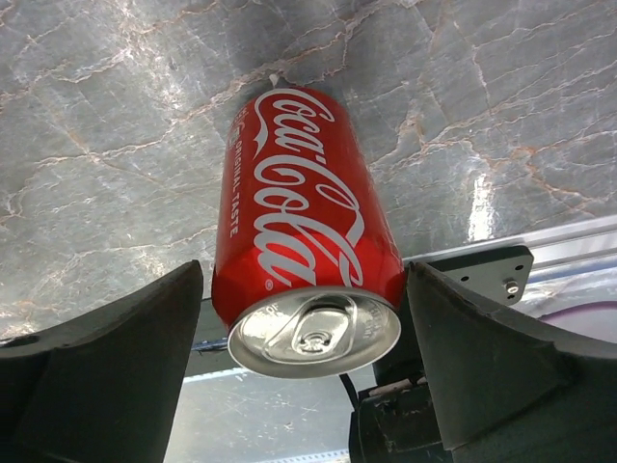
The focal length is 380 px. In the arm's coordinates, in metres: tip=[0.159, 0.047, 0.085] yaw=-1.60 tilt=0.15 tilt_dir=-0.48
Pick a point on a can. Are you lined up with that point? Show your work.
Can: at (300, 242)
Going straight down, the gripper lands at: (295, 164)
Offset right in the image: about -0.002 m
Offset up in the image: about 0.042 m (measured parallel to the ground, though from here the point appears below the landing spot)
Image right, in the arm's axes = (cos(yaw), sin(yaw)) = (cos(-1.60), sin(-1.60)) = (-0.029, -1.000)
Image up, in the arm's axes = (-sin(yaw), cos(yaw)) = (1.000, -0.029)
Move = offset right * image right + offset up * image up = -0.002 * (-0.029, -1.000) + 0.042 * (1.000, -0.029) = (0.042, 0.001) m
Goal = tip + move = (0.159, 0.047) + (0.042, 0.001) = (0.201, 0.048) m
Distance to move = sqrt(0.042^2 + 0.001^2) = 0.042 m
Lined up (within 0.02 m)? 0.042 >= 0.02, so no
